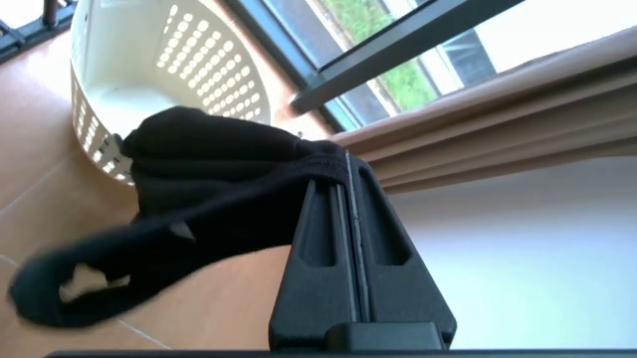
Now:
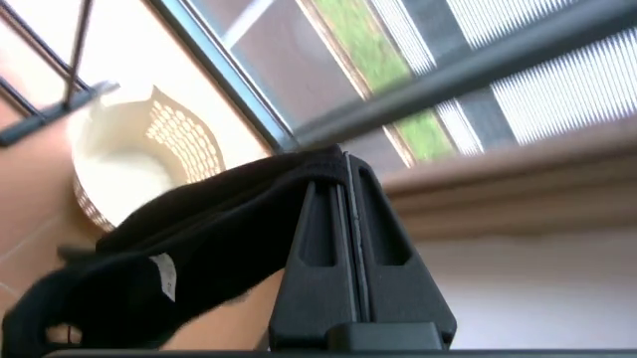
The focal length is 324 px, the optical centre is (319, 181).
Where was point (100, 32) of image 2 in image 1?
out of view
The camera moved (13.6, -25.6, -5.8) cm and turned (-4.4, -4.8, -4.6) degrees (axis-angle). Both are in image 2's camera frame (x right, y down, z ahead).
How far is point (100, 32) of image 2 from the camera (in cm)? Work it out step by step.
Match in image 1: out of view, so can't triangulate
Depth by eye ≈ 105.5 cm
